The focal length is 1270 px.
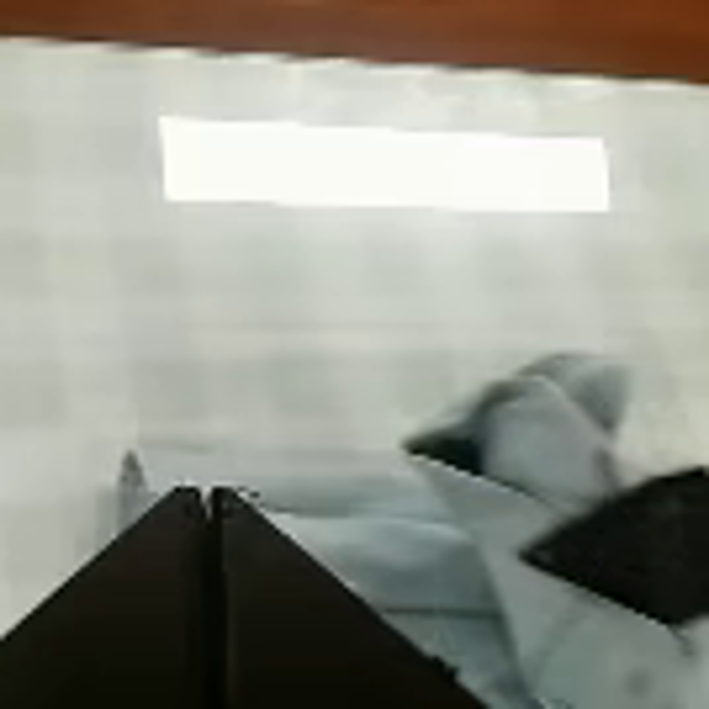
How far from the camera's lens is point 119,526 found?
2.014 feet

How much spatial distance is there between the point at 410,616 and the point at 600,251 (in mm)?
297

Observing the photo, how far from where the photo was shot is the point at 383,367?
721mm

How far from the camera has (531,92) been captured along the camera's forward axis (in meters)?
0.875

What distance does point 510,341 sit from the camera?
0.766 m

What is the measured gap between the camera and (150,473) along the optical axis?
63.4 centimetres

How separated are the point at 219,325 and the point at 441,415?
0.135m

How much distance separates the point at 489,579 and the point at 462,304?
0.577ft

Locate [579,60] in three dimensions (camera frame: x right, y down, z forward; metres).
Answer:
(0.156, -0.205, 0.903)

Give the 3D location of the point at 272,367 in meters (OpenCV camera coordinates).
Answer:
(-0.045, 0.007, 0.692)

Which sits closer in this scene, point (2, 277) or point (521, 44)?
point (2, 277)

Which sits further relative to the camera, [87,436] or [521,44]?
[521,44]

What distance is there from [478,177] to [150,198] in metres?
0.222

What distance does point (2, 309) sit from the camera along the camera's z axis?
64.4 cm

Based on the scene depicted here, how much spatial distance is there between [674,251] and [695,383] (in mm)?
98

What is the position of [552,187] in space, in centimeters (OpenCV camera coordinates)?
(12.8, -10.8, 84.0)

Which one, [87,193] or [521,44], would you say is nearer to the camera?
[87,193]

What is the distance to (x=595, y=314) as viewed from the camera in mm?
802

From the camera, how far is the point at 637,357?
0.799m

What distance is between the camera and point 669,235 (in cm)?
86.0

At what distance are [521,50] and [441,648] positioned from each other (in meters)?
0.435
